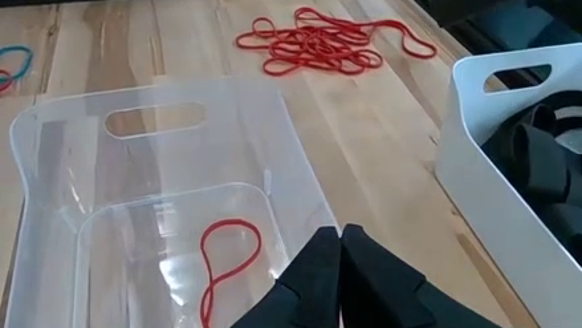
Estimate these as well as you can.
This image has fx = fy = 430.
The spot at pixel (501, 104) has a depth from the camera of three hundred one millimetres.
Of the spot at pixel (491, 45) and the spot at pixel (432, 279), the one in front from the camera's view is the spot at pixel (432, 279).
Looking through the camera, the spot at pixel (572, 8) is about two hundred six millimetres away.
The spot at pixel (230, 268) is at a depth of two hundred fifty-two millimetres.
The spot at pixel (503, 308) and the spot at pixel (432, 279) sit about forty-one millimetres from each other.
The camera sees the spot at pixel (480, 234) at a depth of two hundred sixty-six millimetres.
